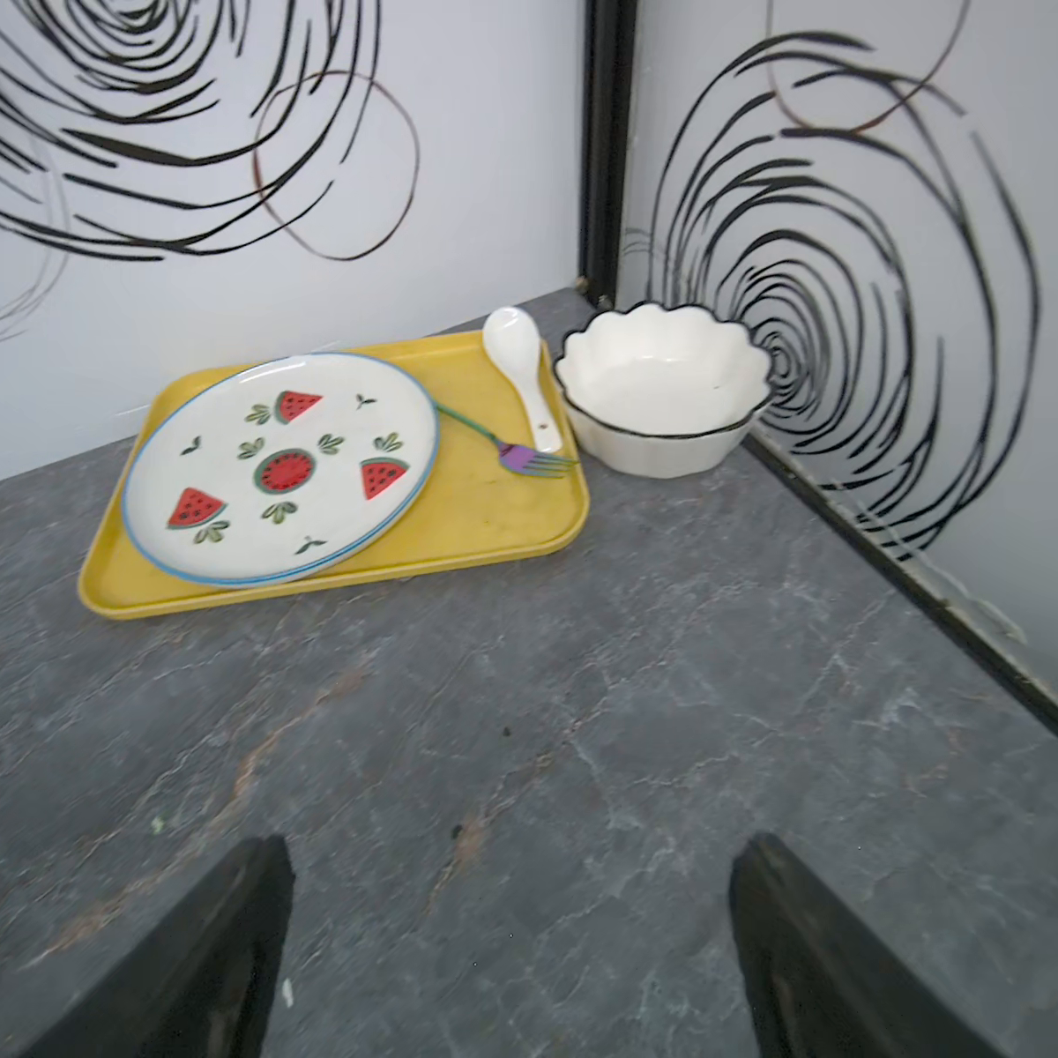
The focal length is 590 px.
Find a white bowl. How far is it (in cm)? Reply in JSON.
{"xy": [664, 376], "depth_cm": 43.3}
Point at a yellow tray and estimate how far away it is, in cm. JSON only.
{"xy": [482, 516], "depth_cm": 36.9}
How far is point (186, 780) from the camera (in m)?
0.284
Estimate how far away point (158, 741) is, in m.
0.298
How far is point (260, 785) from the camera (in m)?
0.281
